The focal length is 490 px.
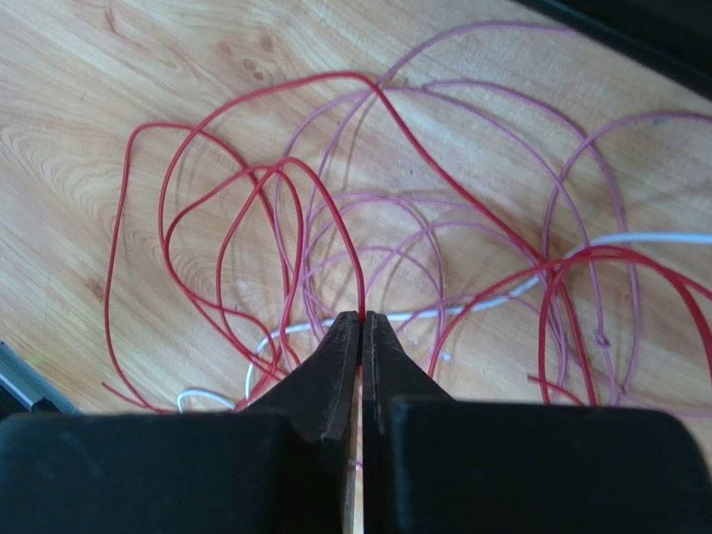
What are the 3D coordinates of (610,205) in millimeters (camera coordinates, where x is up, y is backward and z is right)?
(17, -136, 71)

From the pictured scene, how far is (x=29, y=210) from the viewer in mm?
276

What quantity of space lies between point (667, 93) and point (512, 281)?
0.066m

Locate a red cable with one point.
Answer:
[360, 279]

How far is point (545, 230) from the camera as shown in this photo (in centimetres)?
14.7

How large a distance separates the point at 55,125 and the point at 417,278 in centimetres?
19.4

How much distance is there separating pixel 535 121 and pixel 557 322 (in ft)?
0.207

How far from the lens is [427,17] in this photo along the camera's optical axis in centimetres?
14.1

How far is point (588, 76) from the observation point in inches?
5.03

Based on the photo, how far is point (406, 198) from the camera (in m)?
0.165

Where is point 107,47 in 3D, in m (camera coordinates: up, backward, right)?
(0.092, -0.204, -0.104)

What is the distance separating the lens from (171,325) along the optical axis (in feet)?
0.826

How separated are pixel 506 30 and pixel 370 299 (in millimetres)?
100

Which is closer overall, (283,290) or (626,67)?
(626,67)

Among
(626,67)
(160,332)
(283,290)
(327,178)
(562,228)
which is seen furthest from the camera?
(160,332)

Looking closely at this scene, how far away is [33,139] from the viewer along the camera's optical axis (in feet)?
0.824

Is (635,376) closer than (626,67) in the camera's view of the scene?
No

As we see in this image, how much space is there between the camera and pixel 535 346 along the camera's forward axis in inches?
6.37
